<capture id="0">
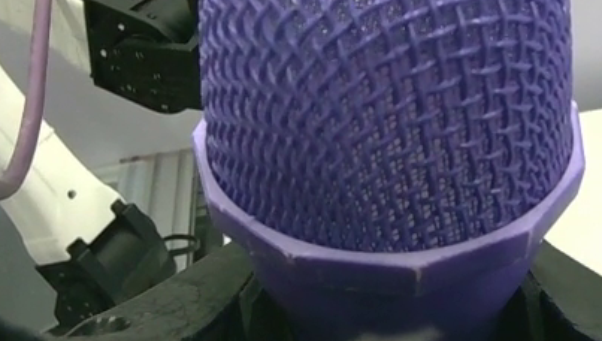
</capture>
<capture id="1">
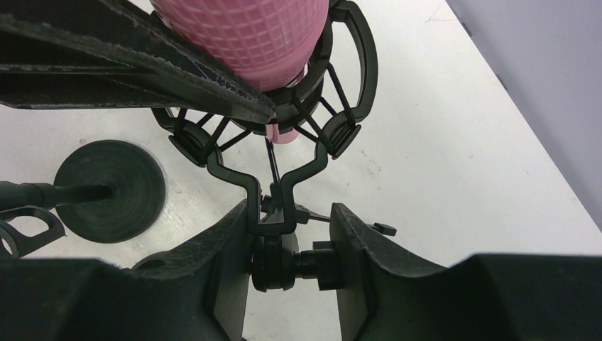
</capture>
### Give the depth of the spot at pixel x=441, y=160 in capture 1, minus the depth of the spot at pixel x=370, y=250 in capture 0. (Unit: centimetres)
32.2 centimeters

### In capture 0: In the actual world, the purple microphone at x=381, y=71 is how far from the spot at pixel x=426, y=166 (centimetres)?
About 1.2 centimeters

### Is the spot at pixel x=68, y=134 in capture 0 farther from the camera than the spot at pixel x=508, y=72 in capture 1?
Yes

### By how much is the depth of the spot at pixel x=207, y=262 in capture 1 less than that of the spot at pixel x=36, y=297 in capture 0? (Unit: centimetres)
63.5 centimeters

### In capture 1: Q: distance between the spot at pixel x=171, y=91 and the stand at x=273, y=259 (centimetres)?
About 6.8 centimeters

